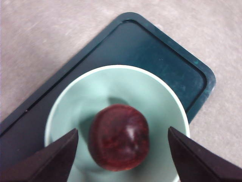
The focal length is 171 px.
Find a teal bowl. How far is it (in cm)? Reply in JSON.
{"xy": [81, 95], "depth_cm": 17.5}
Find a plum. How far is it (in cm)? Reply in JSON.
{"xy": [119, 137], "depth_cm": 15.1}
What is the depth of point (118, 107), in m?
0.167
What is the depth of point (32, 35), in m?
0.233
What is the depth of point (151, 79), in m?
0.165
